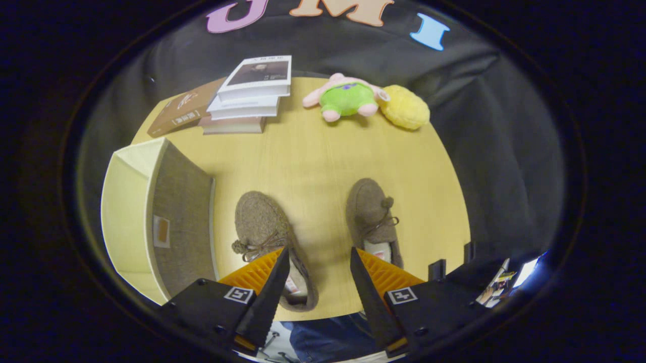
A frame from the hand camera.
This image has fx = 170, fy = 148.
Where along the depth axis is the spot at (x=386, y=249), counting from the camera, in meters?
0.247 m.
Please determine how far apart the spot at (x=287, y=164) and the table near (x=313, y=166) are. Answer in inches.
2.1 in.
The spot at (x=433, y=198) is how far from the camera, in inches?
14.5 in.
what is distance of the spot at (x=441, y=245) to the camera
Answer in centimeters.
32.3 cm.
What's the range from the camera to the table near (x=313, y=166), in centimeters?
34.1 cm.
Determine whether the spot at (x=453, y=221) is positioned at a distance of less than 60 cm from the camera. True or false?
True.
